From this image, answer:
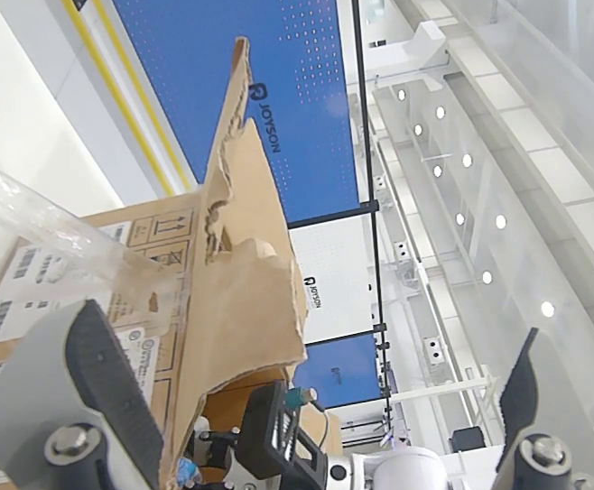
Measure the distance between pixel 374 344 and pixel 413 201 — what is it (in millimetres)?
4479

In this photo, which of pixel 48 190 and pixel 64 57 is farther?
pixel 64 57

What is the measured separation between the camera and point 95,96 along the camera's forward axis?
6.332 ft

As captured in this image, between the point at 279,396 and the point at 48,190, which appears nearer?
the point at 279,396

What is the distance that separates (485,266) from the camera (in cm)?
716.6

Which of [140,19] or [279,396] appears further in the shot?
[140,19]

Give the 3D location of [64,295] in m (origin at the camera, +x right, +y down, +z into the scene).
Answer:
(-0.159, 0.034, 0.297)

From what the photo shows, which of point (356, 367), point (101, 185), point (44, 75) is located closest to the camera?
point (101, 185)

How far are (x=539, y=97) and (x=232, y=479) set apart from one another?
7887mm

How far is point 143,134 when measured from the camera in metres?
2.277

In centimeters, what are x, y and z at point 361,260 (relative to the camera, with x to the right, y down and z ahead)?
(49.0, 11.8, 325.9)

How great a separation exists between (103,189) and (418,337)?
6.524 meters

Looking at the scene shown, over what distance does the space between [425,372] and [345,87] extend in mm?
5037

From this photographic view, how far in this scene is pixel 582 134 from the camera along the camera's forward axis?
604.0 centimetres

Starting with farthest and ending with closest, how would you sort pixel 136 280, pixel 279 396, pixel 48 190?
pixel 48 190, pixel 279 396, pixel 136 280

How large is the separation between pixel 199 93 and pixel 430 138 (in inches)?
276.34

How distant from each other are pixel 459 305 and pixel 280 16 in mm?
5996

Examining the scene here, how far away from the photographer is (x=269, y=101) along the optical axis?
2344mm

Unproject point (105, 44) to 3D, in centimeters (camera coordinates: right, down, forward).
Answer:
(-84.3, -87.4, 205.4)

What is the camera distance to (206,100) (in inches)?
90.61

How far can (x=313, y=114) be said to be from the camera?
2.416m

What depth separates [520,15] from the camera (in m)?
7.075

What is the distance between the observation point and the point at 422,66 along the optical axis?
8.156m
